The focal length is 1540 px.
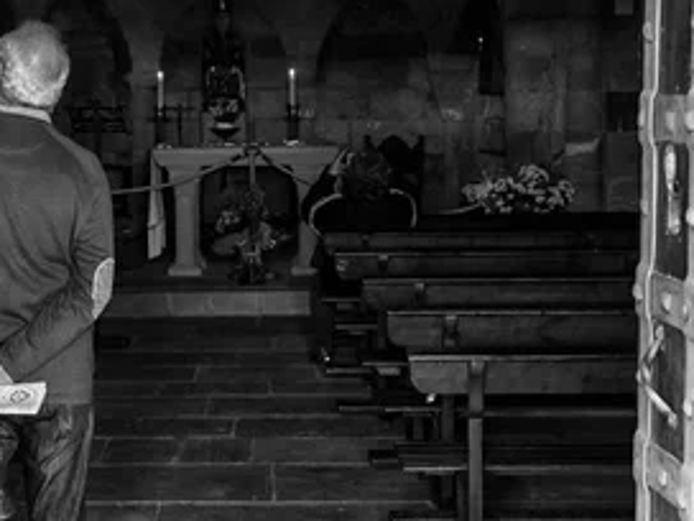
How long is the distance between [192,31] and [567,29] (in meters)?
4.54

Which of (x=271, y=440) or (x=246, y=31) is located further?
(x=246, y=31)

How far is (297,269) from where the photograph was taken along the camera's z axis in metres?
11.7

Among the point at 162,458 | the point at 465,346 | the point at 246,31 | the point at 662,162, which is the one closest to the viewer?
the point at 662,162

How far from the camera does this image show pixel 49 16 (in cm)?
1428

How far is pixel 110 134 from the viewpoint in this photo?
14.8m

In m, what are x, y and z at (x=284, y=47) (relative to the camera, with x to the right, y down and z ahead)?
(-0.61, -2.09, 15.09)

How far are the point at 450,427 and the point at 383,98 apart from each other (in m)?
9.73

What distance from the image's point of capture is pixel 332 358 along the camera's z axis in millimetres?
8539

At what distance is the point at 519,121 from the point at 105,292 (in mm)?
8901

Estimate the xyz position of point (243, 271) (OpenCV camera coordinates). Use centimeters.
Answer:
(-77, 9, 1146)

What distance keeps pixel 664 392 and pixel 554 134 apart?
31.3 ft

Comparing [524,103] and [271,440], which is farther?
[524,103]

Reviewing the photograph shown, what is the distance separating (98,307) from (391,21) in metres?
12.2

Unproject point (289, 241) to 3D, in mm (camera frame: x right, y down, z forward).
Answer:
(-501, -167, 13433)

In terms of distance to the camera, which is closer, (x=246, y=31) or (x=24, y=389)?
(x=24, y=389)

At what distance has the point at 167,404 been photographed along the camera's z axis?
25.4ft

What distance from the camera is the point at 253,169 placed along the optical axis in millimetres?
13247

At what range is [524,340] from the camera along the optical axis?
531 cm

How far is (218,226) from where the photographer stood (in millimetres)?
12675

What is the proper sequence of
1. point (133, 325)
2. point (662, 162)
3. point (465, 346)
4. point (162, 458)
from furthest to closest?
point (133, 325) > point (162, 458) > point (465, 346) > point (662, 162)

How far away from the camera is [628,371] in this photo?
502 centimetres

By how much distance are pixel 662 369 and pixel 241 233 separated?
9.63m
